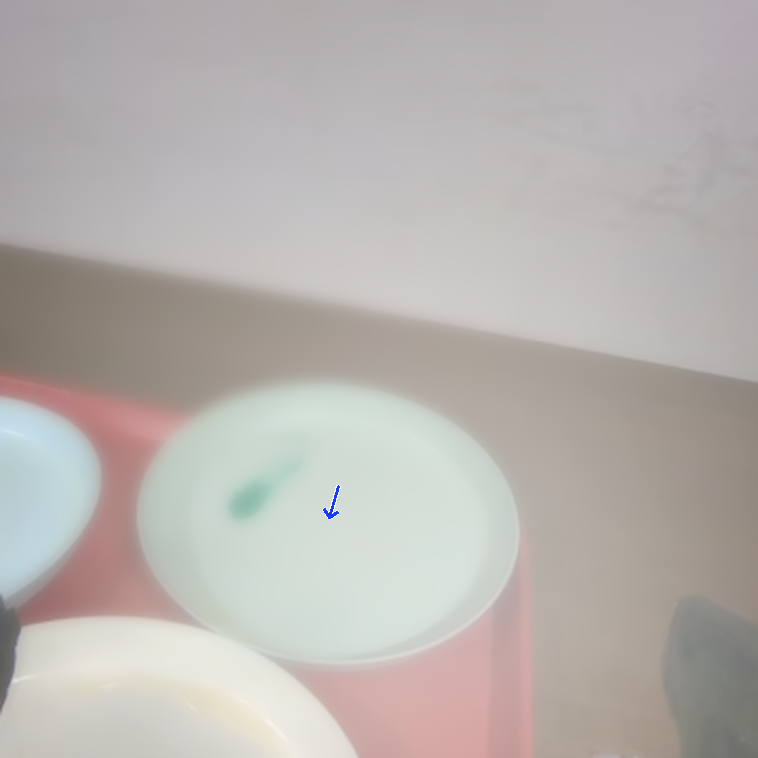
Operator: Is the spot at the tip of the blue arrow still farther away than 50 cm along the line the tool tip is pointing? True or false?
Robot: false
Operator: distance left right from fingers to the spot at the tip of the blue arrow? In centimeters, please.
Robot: left 0.4 cm
